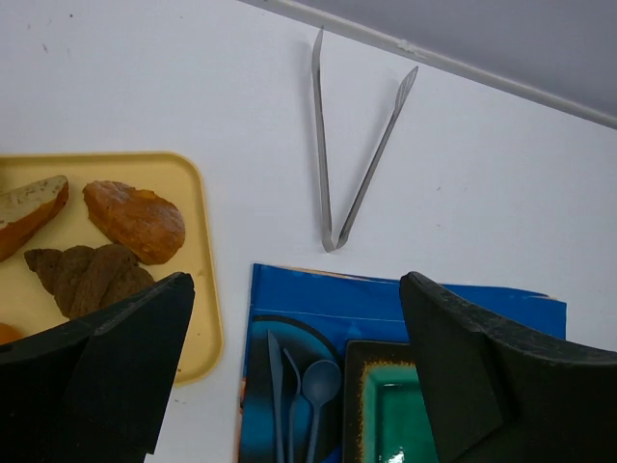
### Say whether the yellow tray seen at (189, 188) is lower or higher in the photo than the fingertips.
higher

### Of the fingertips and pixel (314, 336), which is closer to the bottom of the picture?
pixel (314, 336)

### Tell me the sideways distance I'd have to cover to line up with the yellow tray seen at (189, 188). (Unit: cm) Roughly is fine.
left by 12

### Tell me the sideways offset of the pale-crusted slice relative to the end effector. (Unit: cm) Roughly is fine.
left by 21

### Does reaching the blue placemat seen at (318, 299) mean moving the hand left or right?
right

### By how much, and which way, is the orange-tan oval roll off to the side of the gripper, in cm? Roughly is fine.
left by 15

